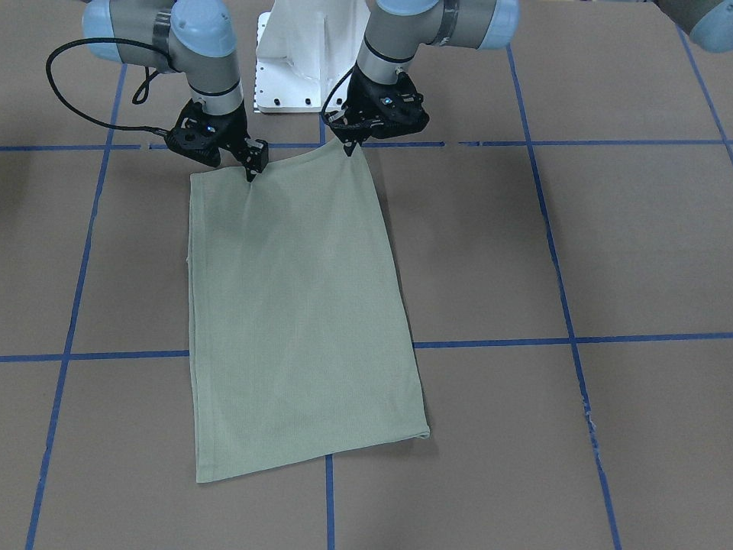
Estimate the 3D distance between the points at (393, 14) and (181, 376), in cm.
59.2
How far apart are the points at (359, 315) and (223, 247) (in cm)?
26.0
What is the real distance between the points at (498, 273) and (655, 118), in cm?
50.9
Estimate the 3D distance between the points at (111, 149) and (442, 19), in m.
0.65
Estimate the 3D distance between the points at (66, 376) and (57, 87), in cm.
60.4
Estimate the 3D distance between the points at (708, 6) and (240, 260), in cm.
78.7
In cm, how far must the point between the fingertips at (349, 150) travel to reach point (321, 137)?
11.8
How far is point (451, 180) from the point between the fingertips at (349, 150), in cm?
20.3
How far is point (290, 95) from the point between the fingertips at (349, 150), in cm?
21.1
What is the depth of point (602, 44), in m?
1.14
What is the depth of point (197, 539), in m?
0.72
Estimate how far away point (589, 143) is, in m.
1.03
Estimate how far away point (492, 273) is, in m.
0.90
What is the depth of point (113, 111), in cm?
100.9
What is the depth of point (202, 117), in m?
0.77
